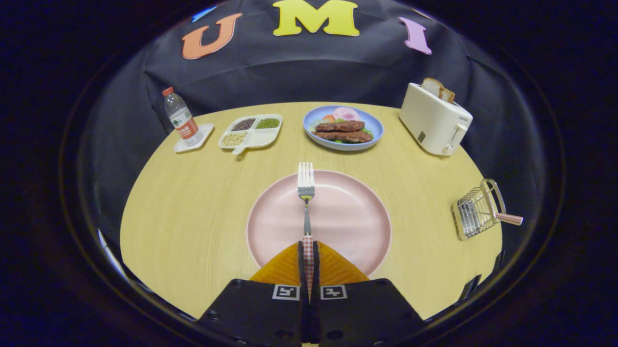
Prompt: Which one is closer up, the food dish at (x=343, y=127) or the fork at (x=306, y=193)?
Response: the fork

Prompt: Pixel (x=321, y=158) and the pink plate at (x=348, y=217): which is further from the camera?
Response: pixel (x=321, y=158)

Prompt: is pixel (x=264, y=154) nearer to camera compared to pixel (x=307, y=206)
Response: nope

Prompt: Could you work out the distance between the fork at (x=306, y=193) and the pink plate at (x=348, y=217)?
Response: around 3.3 inches

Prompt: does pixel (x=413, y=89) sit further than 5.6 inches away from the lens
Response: yep

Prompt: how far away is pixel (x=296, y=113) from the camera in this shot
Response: around 17.8 inches

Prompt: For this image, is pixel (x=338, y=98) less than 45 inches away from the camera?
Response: yep

